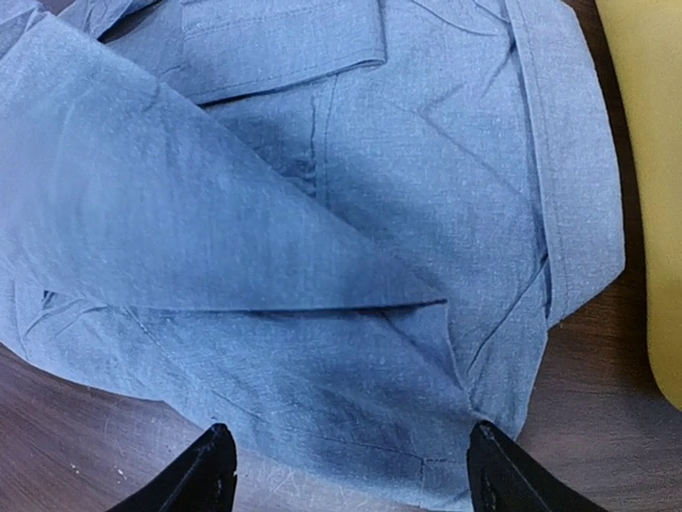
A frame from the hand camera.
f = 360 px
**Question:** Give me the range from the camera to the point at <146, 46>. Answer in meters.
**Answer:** In camera coordinates, the point at <146, 46> has a depth of 0.188 meters.

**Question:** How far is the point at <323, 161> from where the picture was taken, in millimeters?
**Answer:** In this image, the depth of the point at <323, 161> is roughly 146 millimeters.

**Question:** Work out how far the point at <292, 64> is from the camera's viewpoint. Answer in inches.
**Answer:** The depth of the point at <292, 64> is 6.2 inches.

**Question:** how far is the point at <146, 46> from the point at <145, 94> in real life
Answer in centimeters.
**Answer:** The point at <145, 94> and the point at <146, 46> are 12.4 centimeters apart.

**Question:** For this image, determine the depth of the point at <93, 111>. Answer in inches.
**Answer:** The depth of the point at <93, 111> is 4.5 inches.

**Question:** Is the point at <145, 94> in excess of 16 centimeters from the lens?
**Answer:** No.

